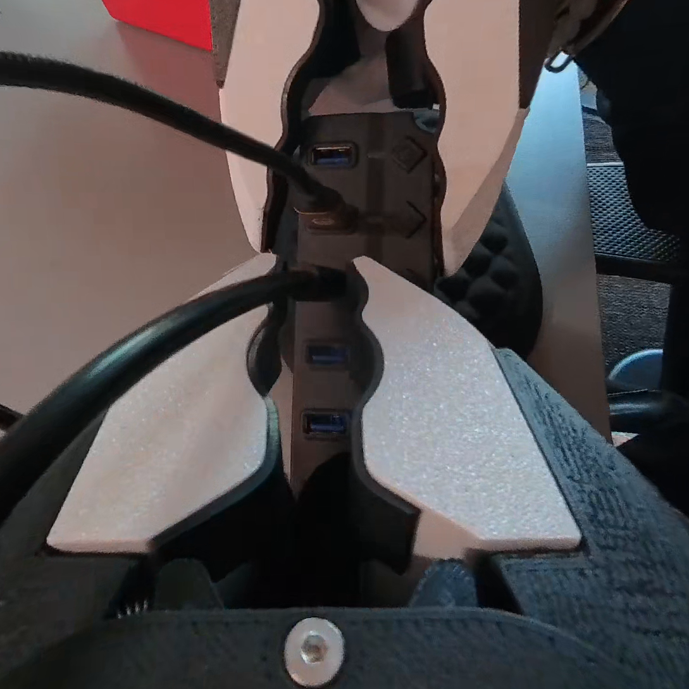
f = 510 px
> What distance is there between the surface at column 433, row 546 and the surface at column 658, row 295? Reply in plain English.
Roughly 122.6cm in a straight line.
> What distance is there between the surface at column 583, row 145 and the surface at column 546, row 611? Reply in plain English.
Roughly 29.5cm in a straight line.
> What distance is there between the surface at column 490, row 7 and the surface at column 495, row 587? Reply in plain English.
Roughly 14.6cm in a straight line.
